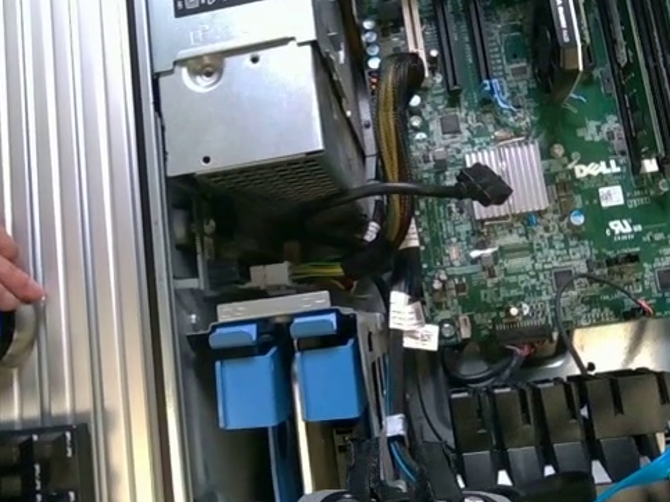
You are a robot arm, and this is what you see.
* **camera-nearest of the surface at (x=663, y=463) and the surface at (x=559, y=121):** the surface at (x=663, y=463)
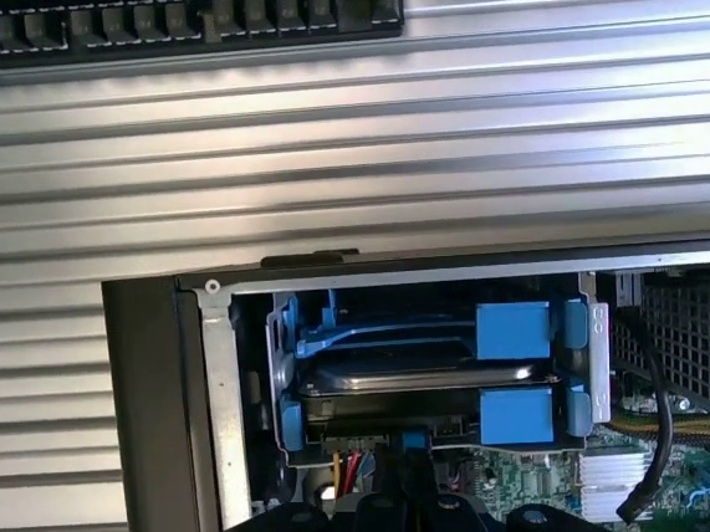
* **camera-nearest of the surface at (x=32, y=313) and the disk at (x=432, y=376):** the disk at (x=432, y=376)
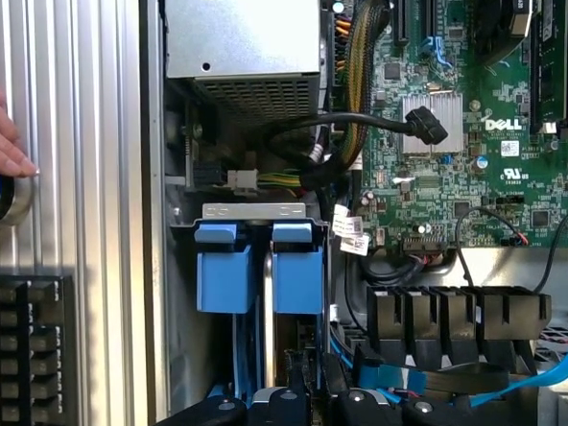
* **camera-nearest of the disk at (x=295, y=270) and the keyboard at (x=20, y=363):** the disk
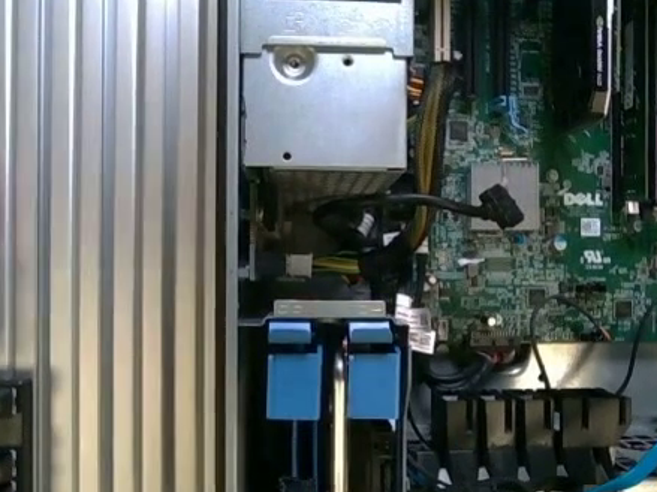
* **camera-nearest of the surface at (x=349, y=105) and the surface at (x=466, y=380):** the surface at (x=349, y=105)
